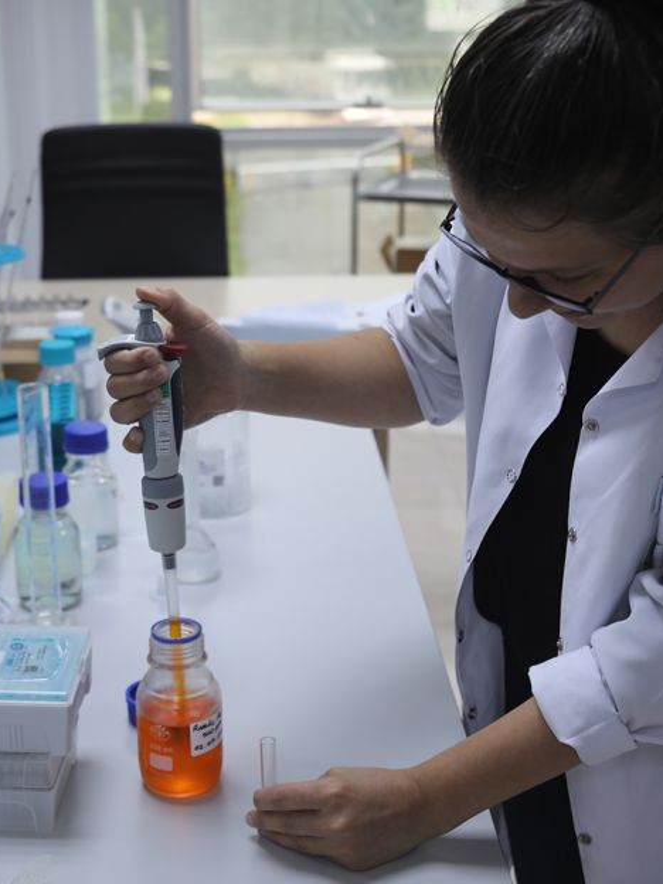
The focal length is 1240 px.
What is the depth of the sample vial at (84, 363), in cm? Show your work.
Edges: (67, 322), (101, 415)
Real span: about 15.9 cm
Apparent span = sqrt((101 - 67)^2 + (415 - 322)^2) = 99 px
Depth = focal length * real span / apparent span = 1240 * 15.9 / 99 = 199.2 cm
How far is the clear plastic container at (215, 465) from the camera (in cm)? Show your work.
Edges: (218, 417), (221, 519)
Real span: about 13.7 cm
Apparent span = sqrt((221 - 218)^2 + (519 - 417)^2) = 102 px
Depth = focal length * real span / apparent span = 1240 * 13.7 / 102 = 166.5 cm
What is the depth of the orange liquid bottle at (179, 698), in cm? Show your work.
Edges: (174, 618), (182, 800)
Real span: about 15.9 cm
Apparent span = sqrt((182 - 174)^2 + (800 - 618)^2) = 182 px
Depth = focal length * real span / apparent span = 1240 * 15.9 / 182 = 108.3 cm
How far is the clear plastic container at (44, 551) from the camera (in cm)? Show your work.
Edges: (38, 471), (49, 612)
Real span: about 16.0 cm
Apparent span = sqrt((49 - 38)^2 + (612 - 471)^2) = 141 px
Depth = focal length * real span / apparent span = 1240 * 16.0 / 141 = 140.7 cm
